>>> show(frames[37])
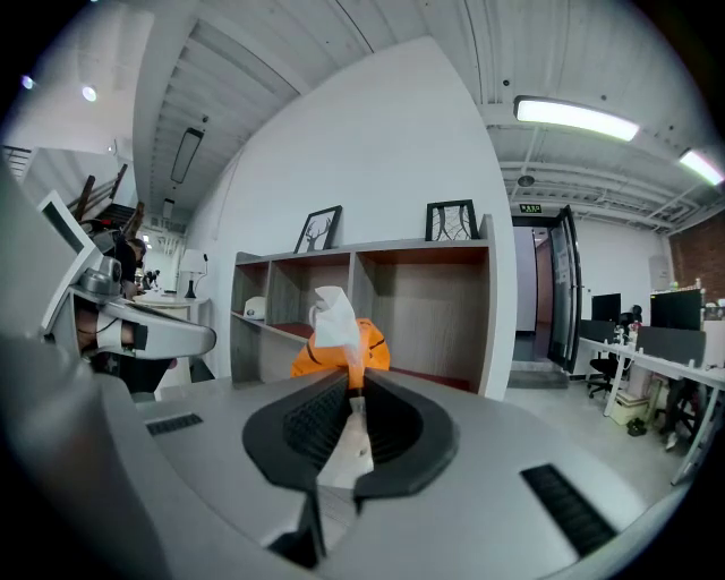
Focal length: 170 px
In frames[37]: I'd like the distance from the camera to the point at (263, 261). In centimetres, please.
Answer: 51.9
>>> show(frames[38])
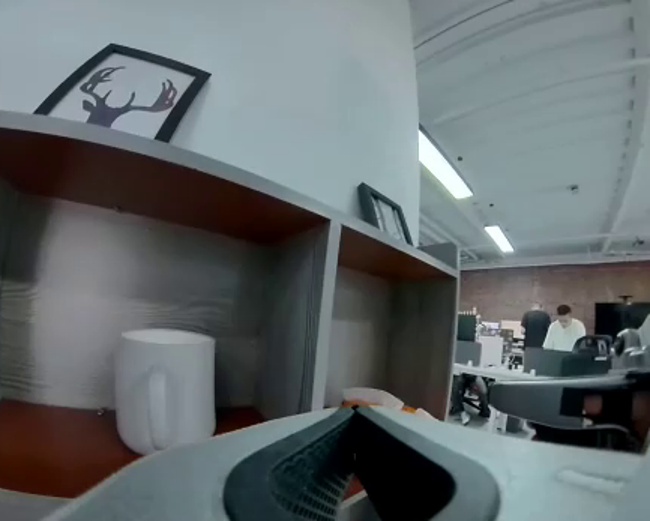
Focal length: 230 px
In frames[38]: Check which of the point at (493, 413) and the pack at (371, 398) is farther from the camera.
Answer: point at (493, 413)
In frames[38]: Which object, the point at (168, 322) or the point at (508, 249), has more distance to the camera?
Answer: point at (508, 249)
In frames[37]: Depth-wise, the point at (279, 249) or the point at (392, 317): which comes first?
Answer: point at (392, 317)
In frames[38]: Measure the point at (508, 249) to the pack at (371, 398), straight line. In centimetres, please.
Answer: 405.9
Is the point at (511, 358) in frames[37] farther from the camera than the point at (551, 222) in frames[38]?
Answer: Nope.
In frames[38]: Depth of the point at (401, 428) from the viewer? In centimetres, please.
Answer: 7.3
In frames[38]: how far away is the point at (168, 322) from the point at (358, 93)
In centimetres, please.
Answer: 52.7
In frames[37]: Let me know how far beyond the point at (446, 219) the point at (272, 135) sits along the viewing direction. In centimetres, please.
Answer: 69.8
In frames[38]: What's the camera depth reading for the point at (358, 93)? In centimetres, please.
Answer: 43.9
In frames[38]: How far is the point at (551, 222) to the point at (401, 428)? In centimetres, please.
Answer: 426.9
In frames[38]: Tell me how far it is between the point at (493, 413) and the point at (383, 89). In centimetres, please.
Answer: 254.5
